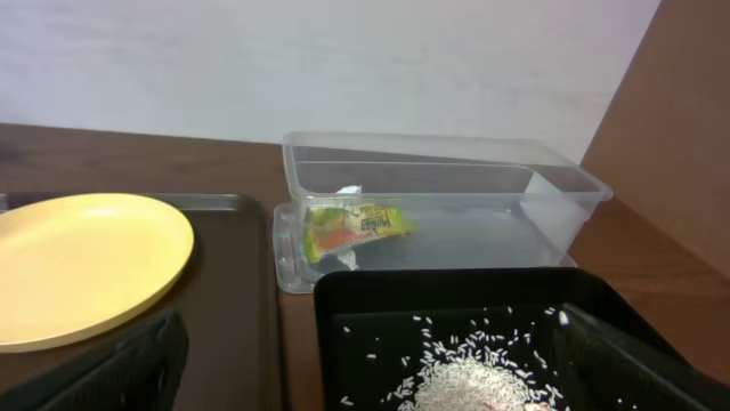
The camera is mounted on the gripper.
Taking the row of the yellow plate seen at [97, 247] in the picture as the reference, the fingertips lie below it.
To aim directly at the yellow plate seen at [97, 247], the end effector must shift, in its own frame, down.
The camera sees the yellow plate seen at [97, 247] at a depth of 34 centimetres.
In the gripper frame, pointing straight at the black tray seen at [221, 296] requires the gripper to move down.
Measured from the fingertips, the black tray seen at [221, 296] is 25 centimetres away.
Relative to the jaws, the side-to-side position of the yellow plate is 24 centimetres to the left.
